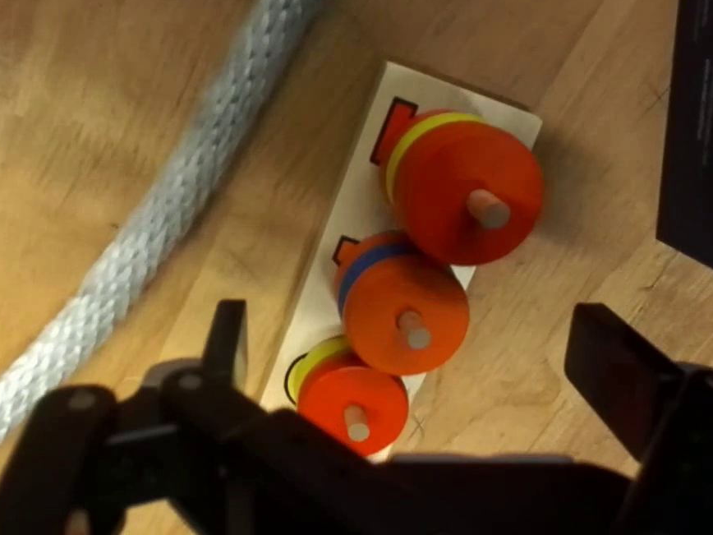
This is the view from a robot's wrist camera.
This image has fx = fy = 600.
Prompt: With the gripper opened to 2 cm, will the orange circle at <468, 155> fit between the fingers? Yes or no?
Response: no

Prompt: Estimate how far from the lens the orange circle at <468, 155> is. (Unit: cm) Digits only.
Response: 15

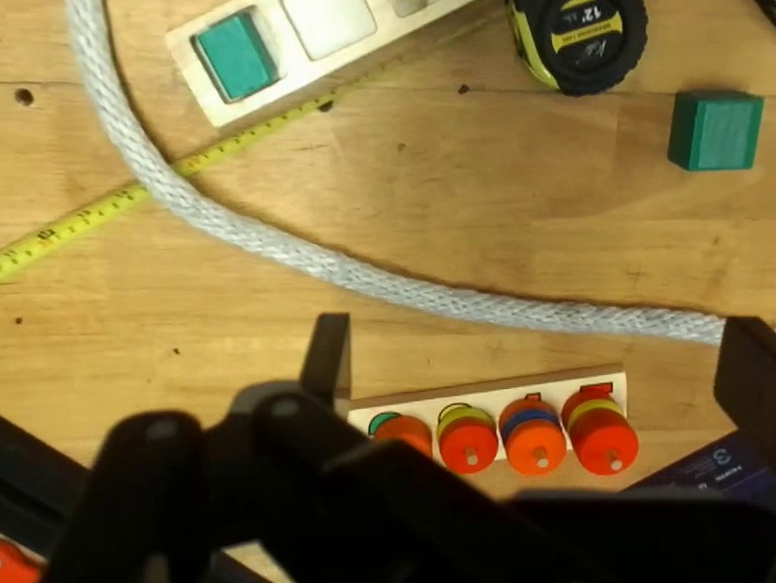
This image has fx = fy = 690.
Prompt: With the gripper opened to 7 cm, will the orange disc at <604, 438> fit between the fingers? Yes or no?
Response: yes

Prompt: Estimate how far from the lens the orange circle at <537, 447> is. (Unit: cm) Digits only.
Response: 42

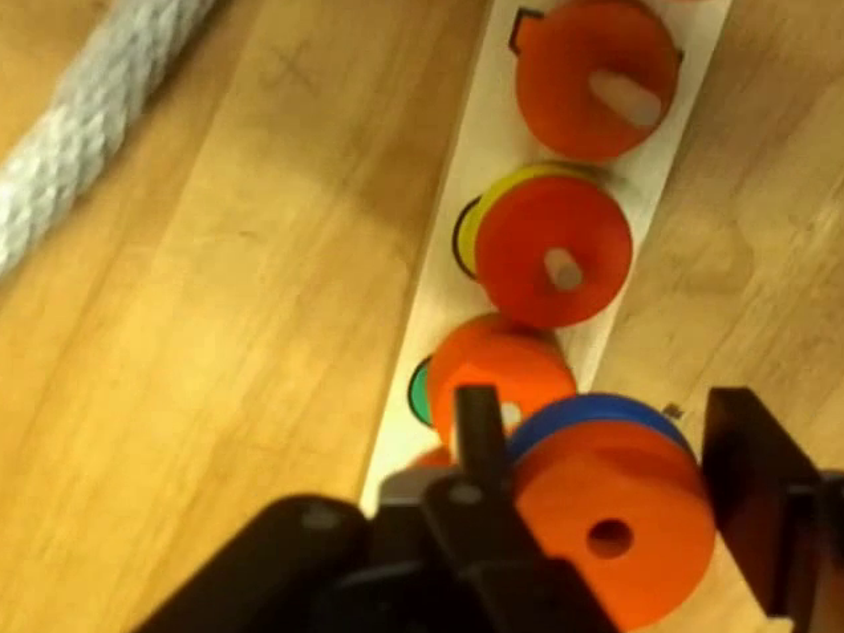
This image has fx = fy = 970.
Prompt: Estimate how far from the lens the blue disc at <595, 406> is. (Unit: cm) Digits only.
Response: 17

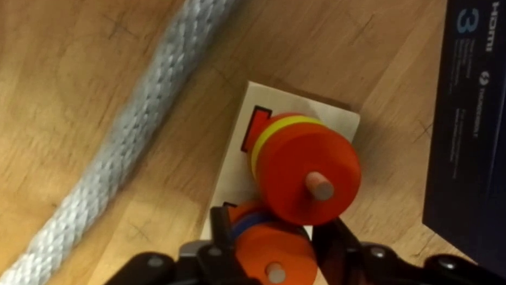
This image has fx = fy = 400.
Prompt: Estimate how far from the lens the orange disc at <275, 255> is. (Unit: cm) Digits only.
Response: 16

